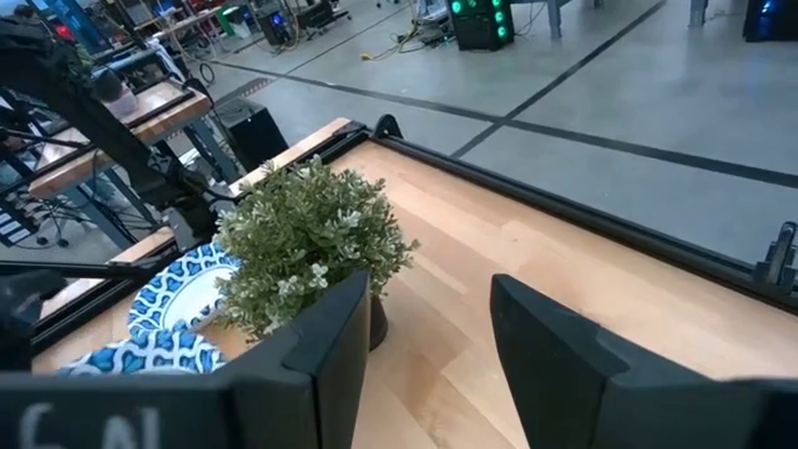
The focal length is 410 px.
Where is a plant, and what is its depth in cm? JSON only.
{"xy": [312, 243], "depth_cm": 35.1}
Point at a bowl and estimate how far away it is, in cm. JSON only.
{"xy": [187, 293], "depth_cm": 64.3}
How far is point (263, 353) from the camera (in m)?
0.063
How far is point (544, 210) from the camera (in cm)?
52.3
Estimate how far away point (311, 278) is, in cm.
32.3
